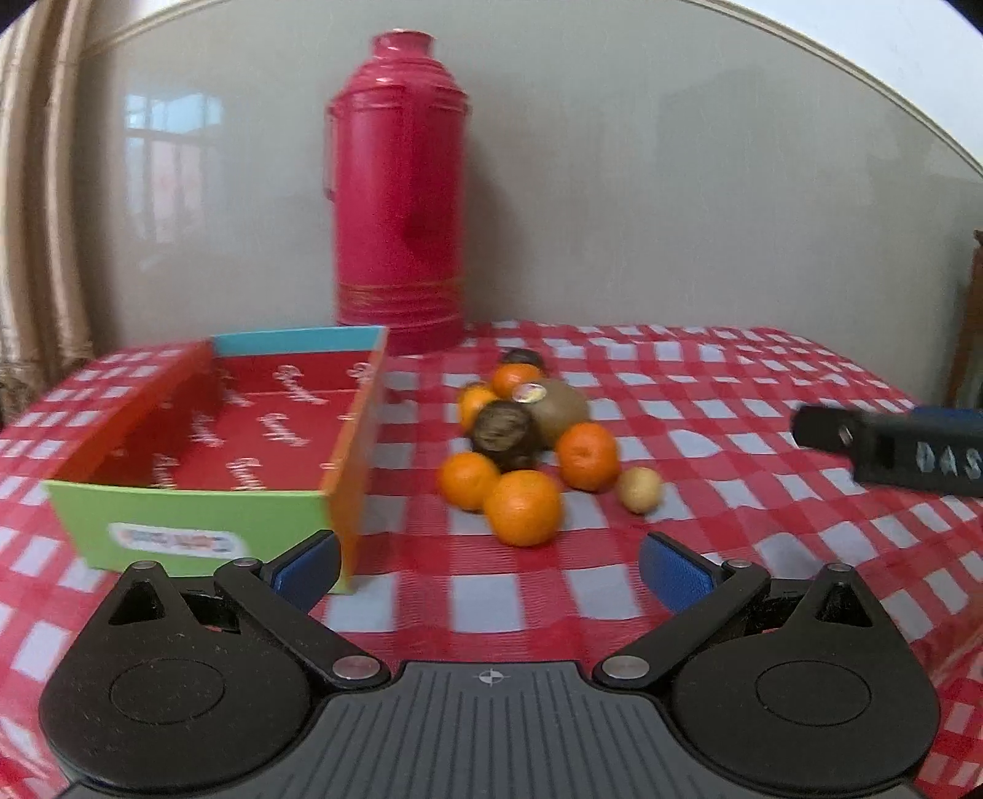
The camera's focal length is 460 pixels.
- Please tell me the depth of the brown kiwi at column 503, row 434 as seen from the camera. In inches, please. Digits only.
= 10.8
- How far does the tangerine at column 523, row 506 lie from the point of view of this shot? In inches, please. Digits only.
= 8.4
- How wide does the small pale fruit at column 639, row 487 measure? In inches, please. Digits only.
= 1.0
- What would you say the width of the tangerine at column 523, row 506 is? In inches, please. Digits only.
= 1.5
